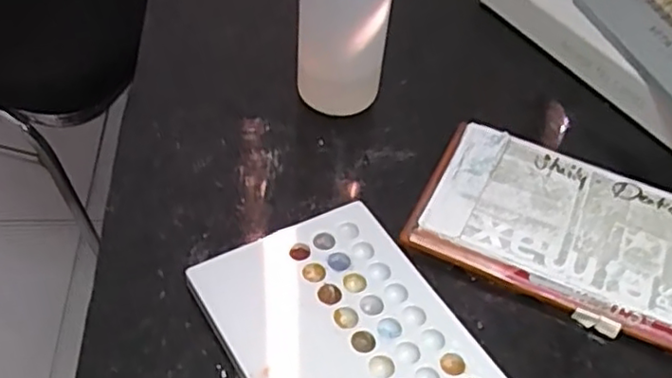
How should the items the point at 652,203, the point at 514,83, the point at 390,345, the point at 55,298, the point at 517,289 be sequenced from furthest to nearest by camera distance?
1. the point at 55,298
2. the point at 514,83
3. the point at 652,203
4. the point at 517,289
5. the point at 390,345

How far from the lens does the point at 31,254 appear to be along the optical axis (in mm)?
1330

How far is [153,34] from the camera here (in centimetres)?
42.2

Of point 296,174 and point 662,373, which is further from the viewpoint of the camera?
point 296,174

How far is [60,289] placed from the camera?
1.352 m

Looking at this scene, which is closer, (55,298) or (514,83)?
(514,83)

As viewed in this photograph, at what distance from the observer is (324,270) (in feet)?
0.957

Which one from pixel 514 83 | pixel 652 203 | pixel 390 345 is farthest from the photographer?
pixel 514 83

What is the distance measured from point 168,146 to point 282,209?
7.4 centimetres

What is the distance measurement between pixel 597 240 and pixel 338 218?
0.124 metres

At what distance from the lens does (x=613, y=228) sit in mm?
318

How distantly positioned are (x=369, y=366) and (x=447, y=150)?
0.462 ft

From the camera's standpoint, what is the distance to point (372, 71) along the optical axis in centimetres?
36.2

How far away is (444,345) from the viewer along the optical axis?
0.884 ft

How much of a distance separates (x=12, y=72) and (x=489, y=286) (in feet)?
2.882

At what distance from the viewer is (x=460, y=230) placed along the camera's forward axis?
31.1cm

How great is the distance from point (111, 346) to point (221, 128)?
145 millimetres

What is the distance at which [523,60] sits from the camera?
0.427m

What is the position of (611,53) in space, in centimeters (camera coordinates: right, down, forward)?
(16.3, -7.8, 40.0)

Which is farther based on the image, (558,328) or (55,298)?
(55,298)

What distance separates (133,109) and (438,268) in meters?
0.192

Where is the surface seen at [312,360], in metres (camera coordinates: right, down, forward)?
(-0.010, 0.071, 0.258)

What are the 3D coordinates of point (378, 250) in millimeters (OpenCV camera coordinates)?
(20, 30, 303)
